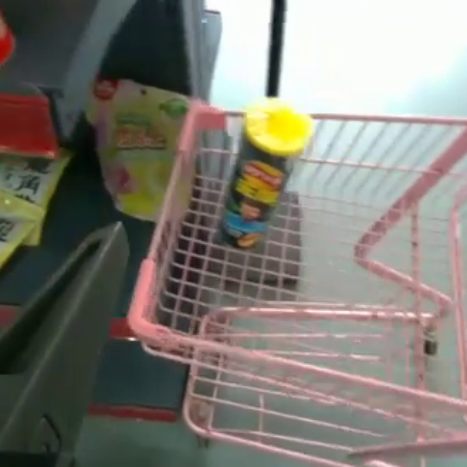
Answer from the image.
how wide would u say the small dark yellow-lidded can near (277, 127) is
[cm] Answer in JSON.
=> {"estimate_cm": 5.7}
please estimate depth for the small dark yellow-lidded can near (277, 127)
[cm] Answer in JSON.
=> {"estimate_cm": 45.5}
